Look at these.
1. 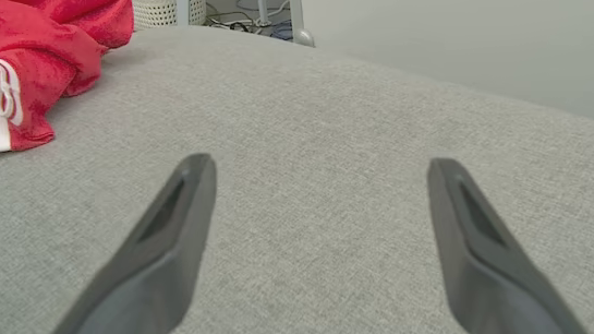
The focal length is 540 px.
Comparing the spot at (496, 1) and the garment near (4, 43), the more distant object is the spot at (496, 1).
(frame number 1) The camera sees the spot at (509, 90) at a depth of 63.3 cm.
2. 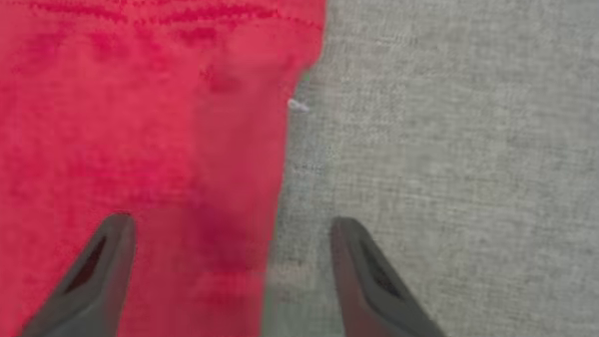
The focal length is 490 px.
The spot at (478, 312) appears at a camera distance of 14.0 cm.
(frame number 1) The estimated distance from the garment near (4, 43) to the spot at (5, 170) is 10.9 cm.
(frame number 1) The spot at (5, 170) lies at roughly 36.0 cm from the camera.
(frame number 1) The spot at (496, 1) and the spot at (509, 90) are 10.8 cm apart.
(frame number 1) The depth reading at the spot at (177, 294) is 8.6 cm.
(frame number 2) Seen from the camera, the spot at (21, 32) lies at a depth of 12.8 cm.
